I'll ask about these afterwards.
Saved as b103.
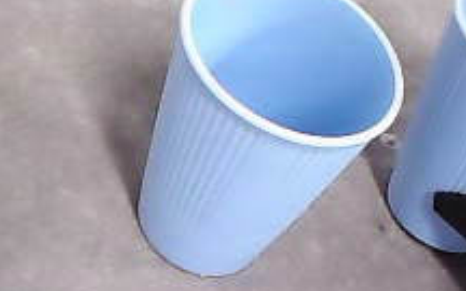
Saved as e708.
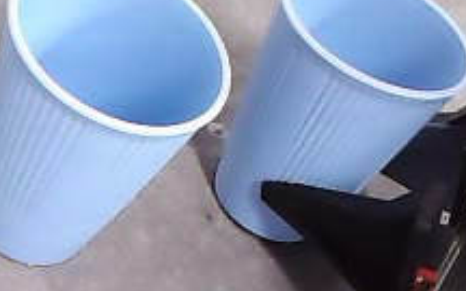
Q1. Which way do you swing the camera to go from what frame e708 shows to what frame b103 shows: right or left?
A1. left

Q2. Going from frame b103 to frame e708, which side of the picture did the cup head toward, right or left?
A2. left

